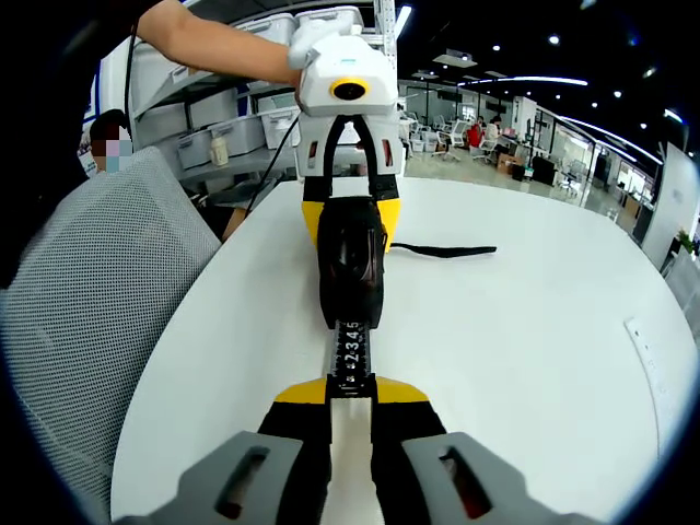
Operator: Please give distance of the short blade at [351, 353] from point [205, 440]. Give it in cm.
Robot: It's about 12.6 cm.
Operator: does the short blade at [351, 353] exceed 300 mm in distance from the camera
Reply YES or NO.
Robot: NO
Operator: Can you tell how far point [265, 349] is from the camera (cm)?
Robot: 16.8 cm from the camera.
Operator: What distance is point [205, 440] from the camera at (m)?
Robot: Estimated at 0.103 m.
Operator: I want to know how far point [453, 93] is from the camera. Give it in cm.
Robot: The depth is 395.7 cm.
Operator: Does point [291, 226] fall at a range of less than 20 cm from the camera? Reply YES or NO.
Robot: NO
